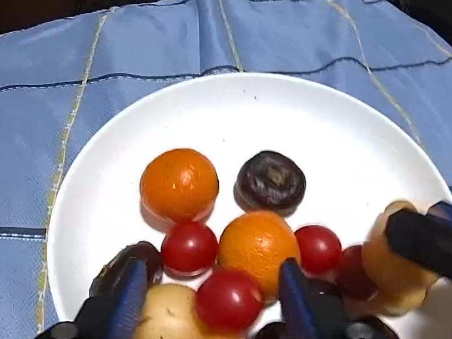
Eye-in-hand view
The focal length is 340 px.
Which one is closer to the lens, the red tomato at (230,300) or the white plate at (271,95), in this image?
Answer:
the red tomato
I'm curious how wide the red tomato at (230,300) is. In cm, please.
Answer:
3.0 cm
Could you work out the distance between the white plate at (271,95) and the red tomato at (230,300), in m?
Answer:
0.179 m
